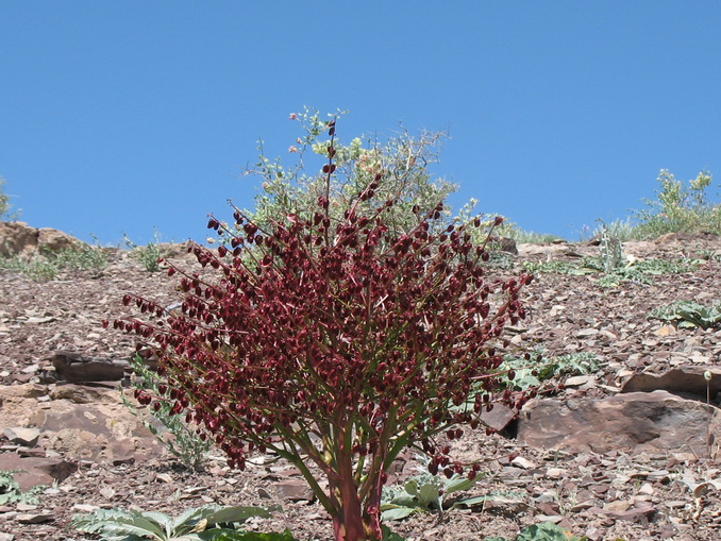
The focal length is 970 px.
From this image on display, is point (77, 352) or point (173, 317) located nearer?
point (173, 317)

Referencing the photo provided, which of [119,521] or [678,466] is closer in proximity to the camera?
[119,521]

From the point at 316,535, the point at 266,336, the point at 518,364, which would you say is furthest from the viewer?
the point at 518,364

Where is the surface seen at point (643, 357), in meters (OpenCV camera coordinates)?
(2.08, 0.64, 7.15)

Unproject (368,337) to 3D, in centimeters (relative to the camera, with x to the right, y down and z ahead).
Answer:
(3, 28, 407)

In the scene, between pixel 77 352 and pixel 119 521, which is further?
pixel 77 352

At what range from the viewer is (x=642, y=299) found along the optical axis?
353 inches

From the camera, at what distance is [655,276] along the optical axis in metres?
9.82

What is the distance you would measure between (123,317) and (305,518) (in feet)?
15.4

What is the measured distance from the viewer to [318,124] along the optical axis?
1175cm

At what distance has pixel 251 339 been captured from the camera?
13.4 feet

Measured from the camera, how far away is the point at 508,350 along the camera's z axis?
799cm

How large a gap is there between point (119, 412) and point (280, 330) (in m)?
3.11

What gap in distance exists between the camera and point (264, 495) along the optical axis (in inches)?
220

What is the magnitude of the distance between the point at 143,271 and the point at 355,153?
307 cm

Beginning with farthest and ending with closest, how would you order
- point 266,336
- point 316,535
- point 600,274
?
point 600,274 → point 316,535 → point 266,336

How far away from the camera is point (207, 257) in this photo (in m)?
4.21

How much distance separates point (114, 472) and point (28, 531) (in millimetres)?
1171

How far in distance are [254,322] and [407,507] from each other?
1565 millimetres

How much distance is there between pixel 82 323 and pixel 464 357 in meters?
5.91

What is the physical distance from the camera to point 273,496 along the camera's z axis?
18.3 feet

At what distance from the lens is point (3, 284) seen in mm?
11416

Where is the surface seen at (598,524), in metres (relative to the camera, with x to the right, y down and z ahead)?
(1.18, 1.26, 4.75)
